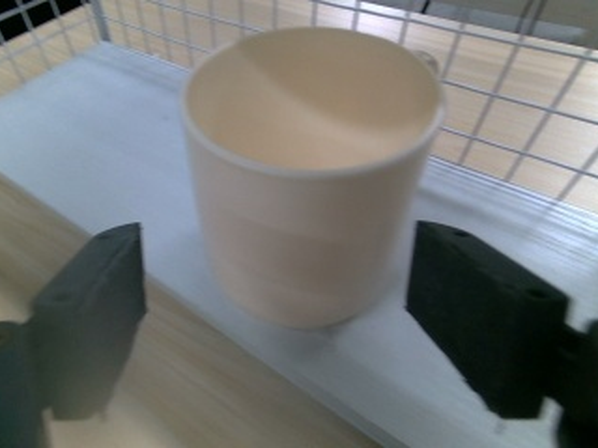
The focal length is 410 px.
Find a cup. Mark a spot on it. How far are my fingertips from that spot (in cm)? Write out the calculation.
Where the fingertips would meet: pixel (272, 247), depth ≈ 11.2 cm
Cup: pixel (314, 101), depth ≈ 17.0 cm
Ahead = object depth - fingertip depth = 17.0 - 11.2 = 5.8 cm
Right of the fingertips ≈ 2.2 cm
Down from the fingertips ≈ -5.8 cm
Total distance = √(ahead² + right² + down²) = √(5.8² + 2.2² + (-5.8)²) = 8.5 cm
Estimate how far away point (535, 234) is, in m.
0.198
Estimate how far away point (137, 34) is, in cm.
39.4
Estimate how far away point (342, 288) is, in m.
0.151
